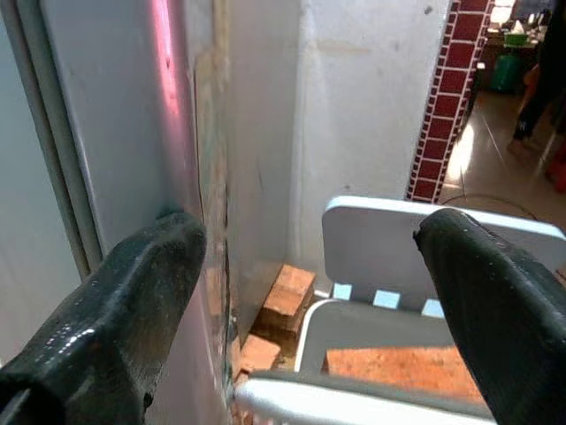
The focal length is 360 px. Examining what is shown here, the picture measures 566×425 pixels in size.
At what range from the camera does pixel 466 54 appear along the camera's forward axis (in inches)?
28.11

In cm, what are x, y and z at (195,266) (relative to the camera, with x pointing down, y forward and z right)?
(1.5, 9.1, -2.2)

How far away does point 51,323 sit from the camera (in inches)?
2.29

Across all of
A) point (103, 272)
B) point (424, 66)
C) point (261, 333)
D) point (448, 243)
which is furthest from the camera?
point (261, 333)

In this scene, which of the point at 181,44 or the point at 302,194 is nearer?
the point at 181,44

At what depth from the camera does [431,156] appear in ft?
2.73

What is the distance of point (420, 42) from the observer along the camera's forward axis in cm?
75.3

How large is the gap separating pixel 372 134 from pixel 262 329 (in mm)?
607

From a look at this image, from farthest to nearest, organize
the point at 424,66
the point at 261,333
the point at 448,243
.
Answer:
the point at 261,333, the point at 424,66, the point at 448,243

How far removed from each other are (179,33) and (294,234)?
1.02 meters

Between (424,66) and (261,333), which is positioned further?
(261,333)

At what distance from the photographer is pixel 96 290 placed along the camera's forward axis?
0.06 m

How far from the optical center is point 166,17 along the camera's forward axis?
0.267 feet

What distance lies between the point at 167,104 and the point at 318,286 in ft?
3.67

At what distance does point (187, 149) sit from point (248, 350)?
2.711ft

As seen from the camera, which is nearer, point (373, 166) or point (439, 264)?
point (439, 264)

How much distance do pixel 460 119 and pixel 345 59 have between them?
0.29 m

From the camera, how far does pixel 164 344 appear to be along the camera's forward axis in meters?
0.08

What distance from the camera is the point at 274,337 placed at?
3.264ft

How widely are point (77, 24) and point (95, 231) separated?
0.179 feet

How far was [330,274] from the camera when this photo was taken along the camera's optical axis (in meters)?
0.65

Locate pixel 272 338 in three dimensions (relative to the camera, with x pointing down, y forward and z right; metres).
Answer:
(0.367, 0.997, -0.023)

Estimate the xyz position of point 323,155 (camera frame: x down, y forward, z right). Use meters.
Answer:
(-0.142, 0.948, 0.113)
